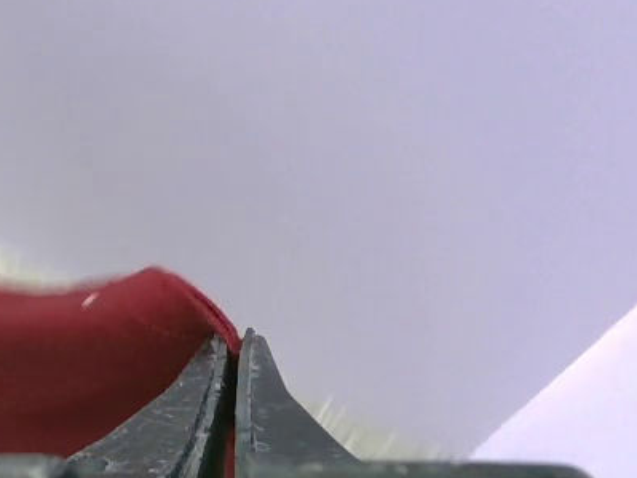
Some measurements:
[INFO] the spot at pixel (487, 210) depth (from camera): 0.632 m
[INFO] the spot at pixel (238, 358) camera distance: 0.125 m
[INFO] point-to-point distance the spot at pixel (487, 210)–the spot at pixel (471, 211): 0.015 m
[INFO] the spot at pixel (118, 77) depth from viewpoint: 0.641 m
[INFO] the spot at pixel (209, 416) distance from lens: 0.093 m
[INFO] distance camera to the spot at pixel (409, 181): 0.634 m
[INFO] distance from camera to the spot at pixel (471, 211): 0.638 m
